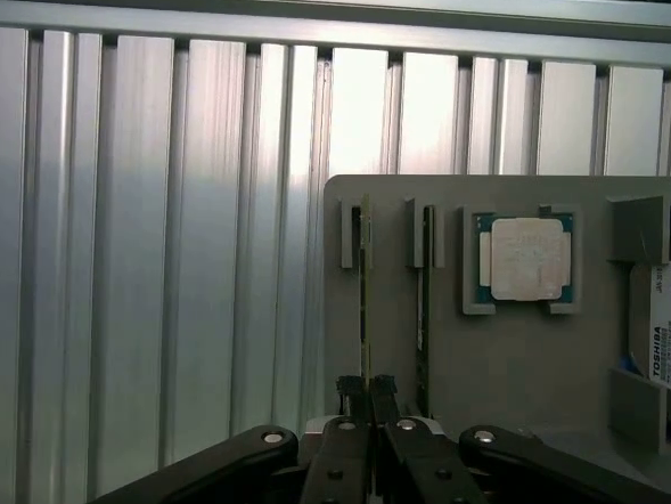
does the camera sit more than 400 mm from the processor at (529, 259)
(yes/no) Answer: No.
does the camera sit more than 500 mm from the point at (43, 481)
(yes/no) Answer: No.
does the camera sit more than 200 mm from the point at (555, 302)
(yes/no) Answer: Yes.
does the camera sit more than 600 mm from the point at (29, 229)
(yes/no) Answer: No.
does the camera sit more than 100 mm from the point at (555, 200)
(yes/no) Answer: Yes.
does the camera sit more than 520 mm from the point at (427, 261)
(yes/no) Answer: No.
